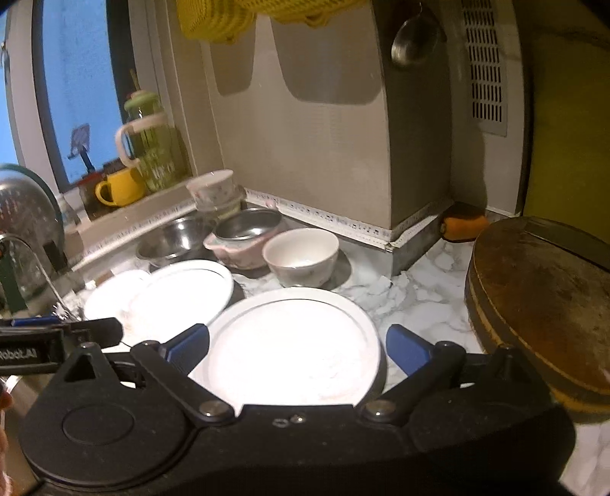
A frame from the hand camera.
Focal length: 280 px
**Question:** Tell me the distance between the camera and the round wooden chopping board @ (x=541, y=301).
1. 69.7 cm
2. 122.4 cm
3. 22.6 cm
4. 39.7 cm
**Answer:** 3. 22.6 cm

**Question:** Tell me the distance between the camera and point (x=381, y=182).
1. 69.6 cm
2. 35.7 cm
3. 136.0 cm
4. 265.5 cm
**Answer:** 2. 35.7 cm

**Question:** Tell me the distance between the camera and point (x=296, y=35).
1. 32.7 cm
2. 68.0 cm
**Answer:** 1. 32.7 cm

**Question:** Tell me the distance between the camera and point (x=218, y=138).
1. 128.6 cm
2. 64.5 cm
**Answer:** 2. 64.5 cm

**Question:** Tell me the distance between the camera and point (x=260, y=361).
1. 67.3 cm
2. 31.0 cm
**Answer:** 2. 31.0 cm

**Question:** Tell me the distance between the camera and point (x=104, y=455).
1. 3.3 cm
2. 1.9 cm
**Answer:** 1. 3.3 cm

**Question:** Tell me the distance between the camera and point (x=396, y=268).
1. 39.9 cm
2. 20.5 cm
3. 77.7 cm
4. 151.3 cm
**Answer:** 1. 39.9 cm

